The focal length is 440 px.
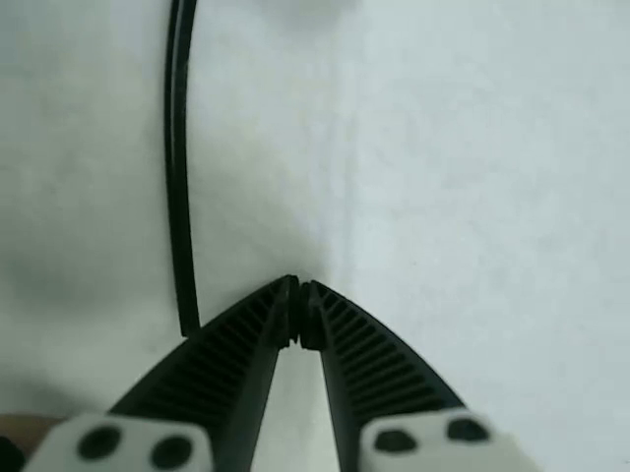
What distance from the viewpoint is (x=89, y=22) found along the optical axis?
9.6cm

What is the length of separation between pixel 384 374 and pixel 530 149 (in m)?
0.07

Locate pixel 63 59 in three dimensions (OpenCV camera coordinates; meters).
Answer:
(-0.058, -0.039, 0.098)

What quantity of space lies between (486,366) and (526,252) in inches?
1.53

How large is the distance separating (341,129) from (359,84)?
0.01 m

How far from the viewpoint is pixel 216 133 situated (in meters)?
0.11

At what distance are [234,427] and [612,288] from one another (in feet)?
0.38

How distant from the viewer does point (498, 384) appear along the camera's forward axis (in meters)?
0.14

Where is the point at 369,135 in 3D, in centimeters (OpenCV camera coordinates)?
(1.1, -2.5, 11.0)

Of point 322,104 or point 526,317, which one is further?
point 526,317

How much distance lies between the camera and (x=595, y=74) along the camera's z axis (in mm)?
111

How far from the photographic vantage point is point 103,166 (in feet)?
0.35

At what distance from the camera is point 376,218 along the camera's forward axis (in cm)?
11.8

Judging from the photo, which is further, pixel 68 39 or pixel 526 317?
pixel 526 317

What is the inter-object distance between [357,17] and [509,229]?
0.07 metres

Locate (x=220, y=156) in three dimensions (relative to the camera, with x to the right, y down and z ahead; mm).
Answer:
(-26, -19, 109)

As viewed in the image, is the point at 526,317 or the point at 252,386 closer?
the point at 252,386

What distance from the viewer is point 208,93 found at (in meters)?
0.10

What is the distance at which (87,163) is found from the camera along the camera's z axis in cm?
10.6

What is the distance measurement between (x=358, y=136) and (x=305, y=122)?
1.4cm

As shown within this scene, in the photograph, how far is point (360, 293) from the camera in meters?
0.13
